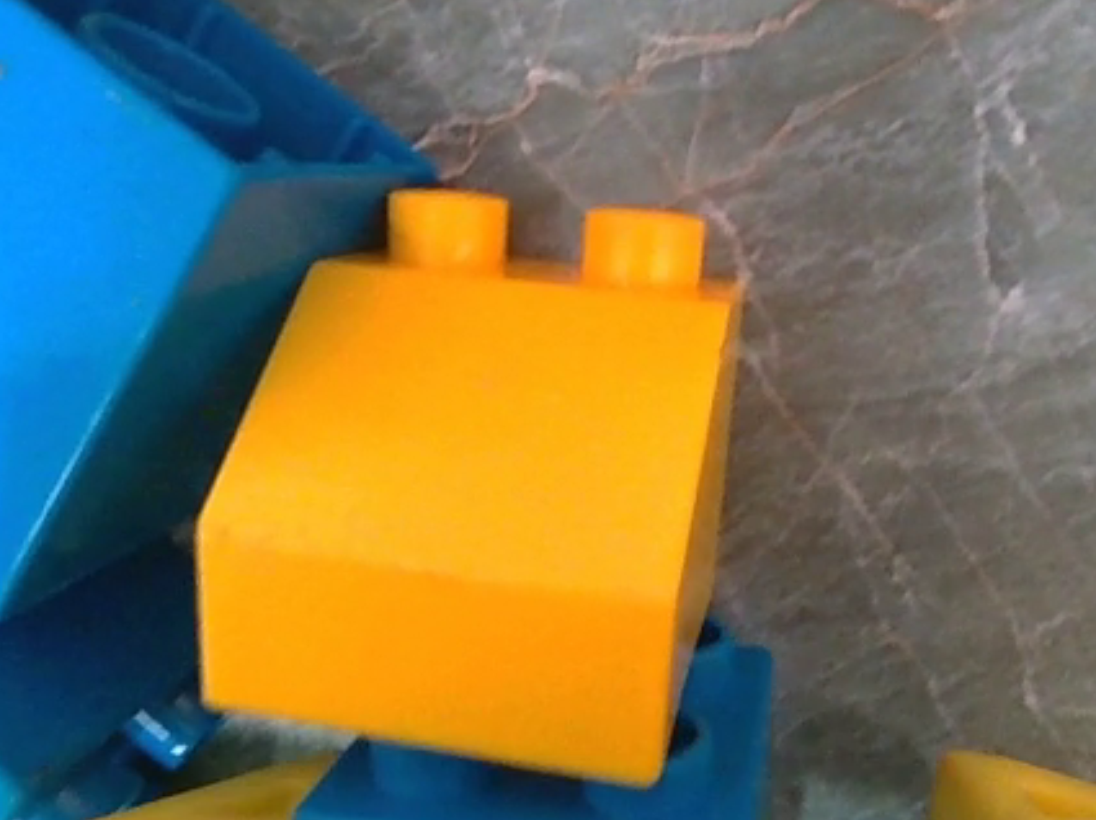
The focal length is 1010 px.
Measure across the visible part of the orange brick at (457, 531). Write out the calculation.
Physical span ≈ 4.0 cm
Endpoints: (427, 745), (505, 204)
Apparent span = √((505 − 427)² + (745 − 204)²) = 547 px
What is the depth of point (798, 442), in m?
0.089
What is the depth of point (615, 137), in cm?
8.5
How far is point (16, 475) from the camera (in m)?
0.066
